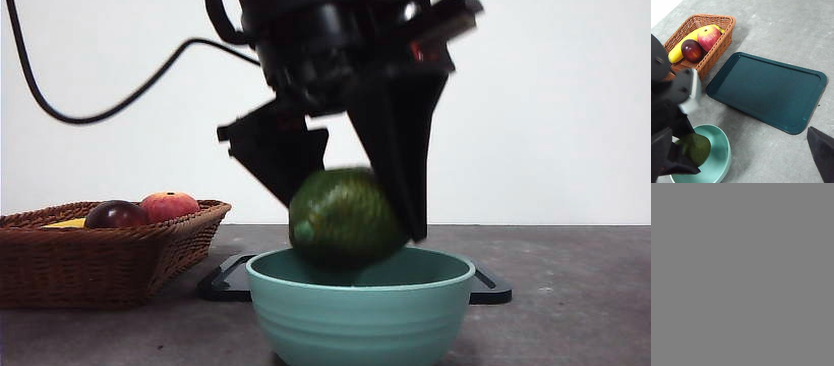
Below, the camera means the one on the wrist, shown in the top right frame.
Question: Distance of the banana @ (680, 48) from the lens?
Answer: It's 529 mm away.

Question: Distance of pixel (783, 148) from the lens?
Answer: It's 358 mm away.

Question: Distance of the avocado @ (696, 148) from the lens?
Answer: It's 267 mm away.

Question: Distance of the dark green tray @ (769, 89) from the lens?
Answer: It's 438 mm away.

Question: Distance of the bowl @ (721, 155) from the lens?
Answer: It's 365 mm away.

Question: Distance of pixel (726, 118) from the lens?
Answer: It's 431 mm away.

